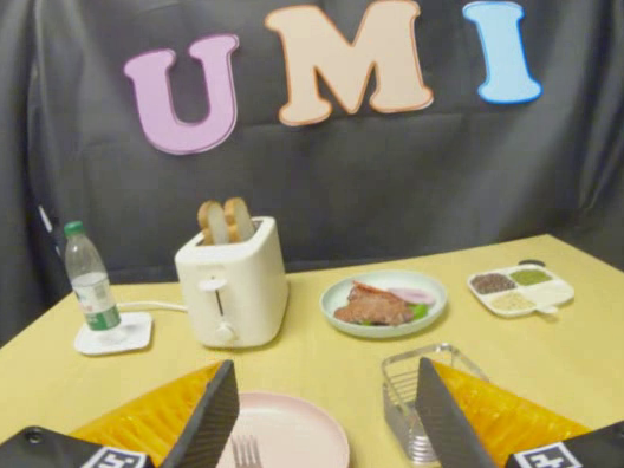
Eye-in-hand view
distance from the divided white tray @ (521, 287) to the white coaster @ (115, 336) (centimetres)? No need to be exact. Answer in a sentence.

The vector from the divided white tray @ (521, 287) to the white coaster @ (115, 336) has a length of 69 centimetres.

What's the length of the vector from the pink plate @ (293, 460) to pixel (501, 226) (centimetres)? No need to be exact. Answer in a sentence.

Between the pink plate @ (293, 460) and pixel (501, 226), the distance is 76 centimetres.

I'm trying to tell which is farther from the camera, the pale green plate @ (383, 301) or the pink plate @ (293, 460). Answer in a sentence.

Depth comparison of the pale green plate @ (383, 301) and the pink plate @ (293, 460): the farther is the pale green plate.

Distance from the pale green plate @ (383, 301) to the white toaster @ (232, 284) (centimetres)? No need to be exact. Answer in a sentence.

The actual distance between the white toaster @ (232, 284) and the pale green plate @ (383, 301) is close to 23 centimetres.

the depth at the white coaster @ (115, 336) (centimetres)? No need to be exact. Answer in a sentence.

From the viewpoint of this photo, the white coaster @ (115, 336) is 58 centimetres away.

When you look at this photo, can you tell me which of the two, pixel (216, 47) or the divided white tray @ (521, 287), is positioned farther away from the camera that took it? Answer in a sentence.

Of pixel (216, 47) and the divided white tray @ (521, 287), the more remote from the camera is pixel (216, 47).

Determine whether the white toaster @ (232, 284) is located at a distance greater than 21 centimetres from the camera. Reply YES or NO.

YES.

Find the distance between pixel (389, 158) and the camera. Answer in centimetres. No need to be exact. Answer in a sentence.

Pixel (389, 158) appears at a camera distance of 85 centimetres.

